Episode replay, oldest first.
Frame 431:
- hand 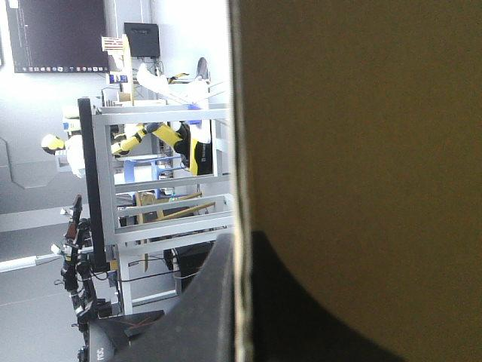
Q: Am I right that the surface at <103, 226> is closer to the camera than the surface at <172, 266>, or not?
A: yep
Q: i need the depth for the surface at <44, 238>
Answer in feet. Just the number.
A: 14.8
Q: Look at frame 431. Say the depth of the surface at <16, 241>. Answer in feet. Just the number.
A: 14.7
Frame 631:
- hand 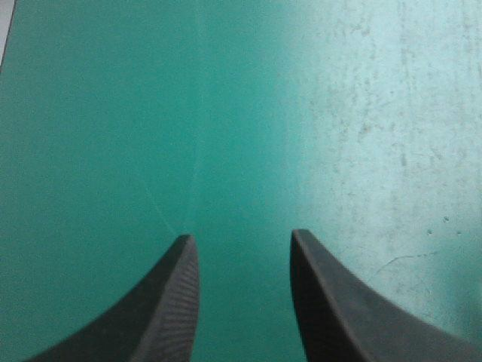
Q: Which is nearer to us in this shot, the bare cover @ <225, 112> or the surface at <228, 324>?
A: surface at <228, 324>
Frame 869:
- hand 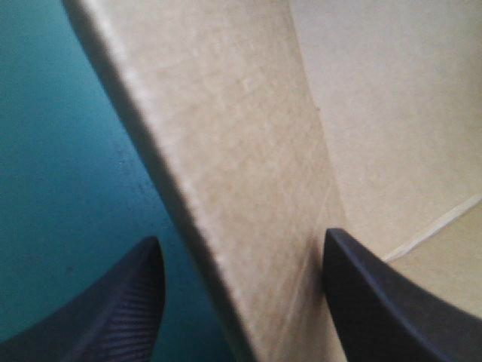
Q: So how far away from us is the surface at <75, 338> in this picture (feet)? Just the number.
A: 0.2
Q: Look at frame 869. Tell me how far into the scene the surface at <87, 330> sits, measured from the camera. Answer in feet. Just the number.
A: 0.2
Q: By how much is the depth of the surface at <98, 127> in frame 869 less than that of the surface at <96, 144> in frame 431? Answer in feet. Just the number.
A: 4.3
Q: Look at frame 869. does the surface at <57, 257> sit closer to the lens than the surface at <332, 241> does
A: nope
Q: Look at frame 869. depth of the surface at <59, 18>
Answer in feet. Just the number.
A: 1.1
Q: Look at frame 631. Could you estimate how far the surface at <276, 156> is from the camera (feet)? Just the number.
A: 0.9
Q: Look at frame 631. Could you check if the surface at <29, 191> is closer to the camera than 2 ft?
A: yep
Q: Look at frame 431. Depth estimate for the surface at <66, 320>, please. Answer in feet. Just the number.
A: 10.5
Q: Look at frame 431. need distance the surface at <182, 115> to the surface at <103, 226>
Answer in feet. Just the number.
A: 2.1
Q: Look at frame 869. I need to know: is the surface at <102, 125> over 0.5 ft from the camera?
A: yep
